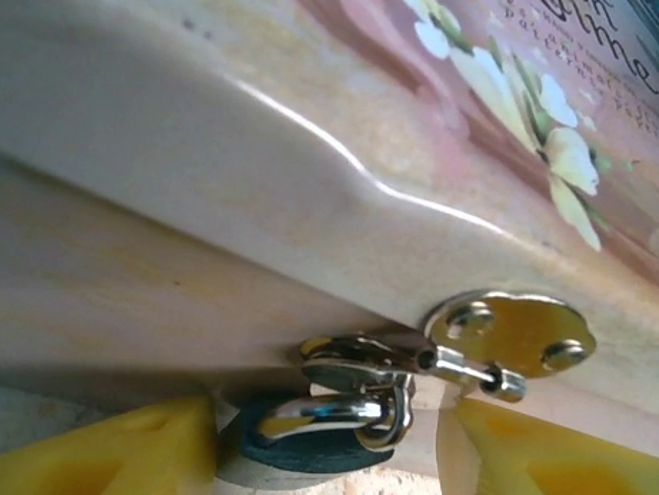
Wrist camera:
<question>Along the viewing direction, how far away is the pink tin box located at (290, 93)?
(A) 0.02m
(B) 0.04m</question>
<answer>B</answer>
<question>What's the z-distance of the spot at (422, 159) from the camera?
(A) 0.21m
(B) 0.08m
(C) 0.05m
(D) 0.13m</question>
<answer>C</answer>
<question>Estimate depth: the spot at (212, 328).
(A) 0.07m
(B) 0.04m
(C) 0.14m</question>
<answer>A</answer>
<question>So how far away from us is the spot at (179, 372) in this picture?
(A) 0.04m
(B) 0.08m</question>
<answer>B</answer>
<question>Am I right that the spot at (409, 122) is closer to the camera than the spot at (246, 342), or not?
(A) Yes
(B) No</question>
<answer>A</answer>
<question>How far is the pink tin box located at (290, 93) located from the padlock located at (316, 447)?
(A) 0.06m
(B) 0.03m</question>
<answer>A</answer>
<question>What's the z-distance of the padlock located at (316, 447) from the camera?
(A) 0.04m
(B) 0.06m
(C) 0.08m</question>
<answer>C</answer>
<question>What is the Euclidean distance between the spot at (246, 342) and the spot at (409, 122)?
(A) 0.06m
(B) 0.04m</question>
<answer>B</answer>
